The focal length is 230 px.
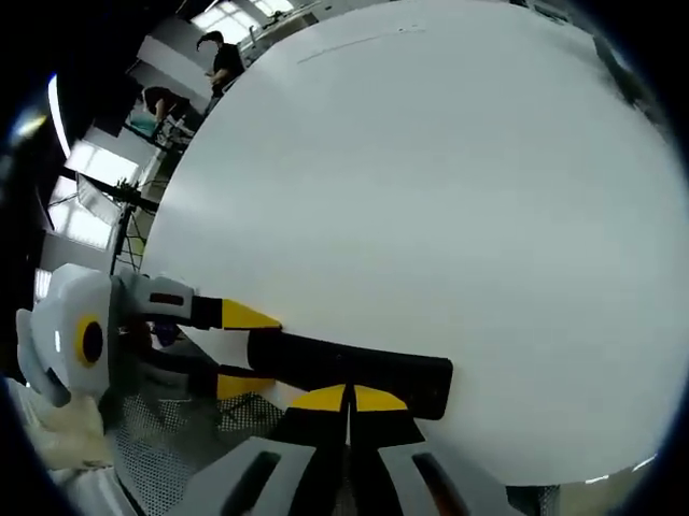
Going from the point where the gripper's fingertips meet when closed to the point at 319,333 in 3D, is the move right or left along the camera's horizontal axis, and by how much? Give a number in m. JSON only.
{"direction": "left", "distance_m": 0.031}

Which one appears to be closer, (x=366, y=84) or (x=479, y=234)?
(x=479, y=234)

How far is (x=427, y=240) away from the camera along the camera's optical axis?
0.137 meters

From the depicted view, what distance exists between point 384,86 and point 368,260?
0.689 feet

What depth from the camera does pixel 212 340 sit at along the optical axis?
21.5 centimetres

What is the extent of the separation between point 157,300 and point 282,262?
0.109 m

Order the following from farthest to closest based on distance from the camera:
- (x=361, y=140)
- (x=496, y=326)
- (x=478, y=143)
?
(x=361, y=140) → (x=478, y=143) → (x=496, y=326)

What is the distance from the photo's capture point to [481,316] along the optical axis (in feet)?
0.370

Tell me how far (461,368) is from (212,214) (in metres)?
0.337

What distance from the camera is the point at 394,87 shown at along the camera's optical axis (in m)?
0.181

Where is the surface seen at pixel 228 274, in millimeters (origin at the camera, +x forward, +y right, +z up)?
(223, -127, 2)

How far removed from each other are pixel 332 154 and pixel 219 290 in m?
0.188

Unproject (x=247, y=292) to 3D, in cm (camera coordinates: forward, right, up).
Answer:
(20.2, -9.5, -1.6)

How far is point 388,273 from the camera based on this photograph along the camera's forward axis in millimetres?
145

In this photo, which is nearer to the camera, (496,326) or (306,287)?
(496,326)

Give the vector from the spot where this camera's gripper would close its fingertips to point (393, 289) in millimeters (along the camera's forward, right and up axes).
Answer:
(13, 18, 47)

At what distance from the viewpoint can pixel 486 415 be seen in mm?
96

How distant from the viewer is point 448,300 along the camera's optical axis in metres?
0.124

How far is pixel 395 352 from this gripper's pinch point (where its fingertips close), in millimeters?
21

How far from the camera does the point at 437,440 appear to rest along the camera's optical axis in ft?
0.341

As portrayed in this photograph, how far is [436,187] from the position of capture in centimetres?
14.1

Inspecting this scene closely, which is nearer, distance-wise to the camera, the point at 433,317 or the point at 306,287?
the point at 433,317

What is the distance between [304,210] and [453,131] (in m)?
0.146

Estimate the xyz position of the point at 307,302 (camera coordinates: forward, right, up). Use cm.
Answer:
(16.8, -2.9, -2.0)

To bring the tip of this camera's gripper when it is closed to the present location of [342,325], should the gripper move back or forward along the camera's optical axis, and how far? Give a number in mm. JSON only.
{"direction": "forward", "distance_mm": 23}

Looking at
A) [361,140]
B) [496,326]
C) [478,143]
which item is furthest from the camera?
[361,140]
